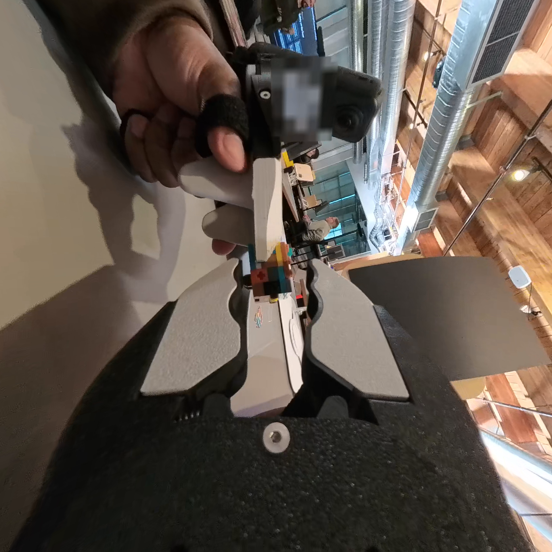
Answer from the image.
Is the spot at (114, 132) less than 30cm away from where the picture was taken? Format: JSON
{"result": true}
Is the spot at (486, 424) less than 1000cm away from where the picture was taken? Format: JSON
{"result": true}
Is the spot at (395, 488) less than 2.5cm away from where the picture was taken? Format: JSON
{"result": false}
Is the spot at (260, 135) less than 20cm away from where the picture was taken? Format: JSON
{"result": true}
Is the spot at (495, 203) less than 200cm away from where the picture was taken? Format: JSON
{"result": false}
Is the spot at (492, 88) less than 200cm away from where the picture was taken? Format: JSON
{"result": false}
